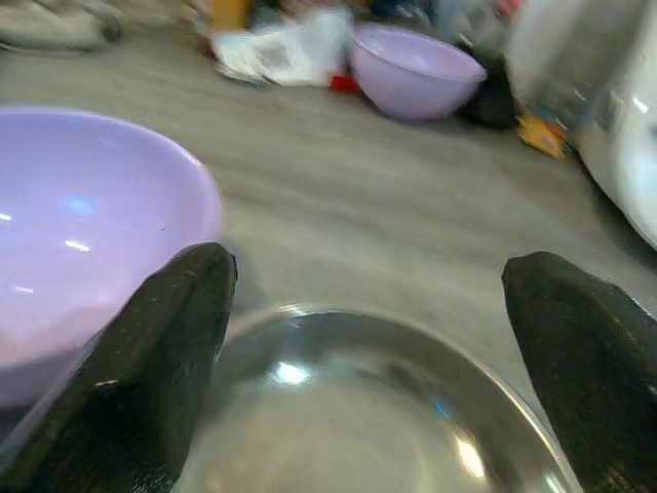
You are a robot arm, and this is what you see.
<question>Verify: the spot at (85,54) has smaller depth from the camera than the spot at (305,205). (yes/no)</question>
<answer>no</answer>
<question>closest to cam between the spot at (356,86) and the spot at (166,113)?</question>
<answer>the spot at (166,113)</answer>
<question>Say which is more distant from the camera: the spot at (209,271) or the spot at (619,191).</question>
<answer>the spot at (619,191)</answer>
<question>i need the depth for the spot at (640,78)</question>
<answer>32.7 cm</answer>
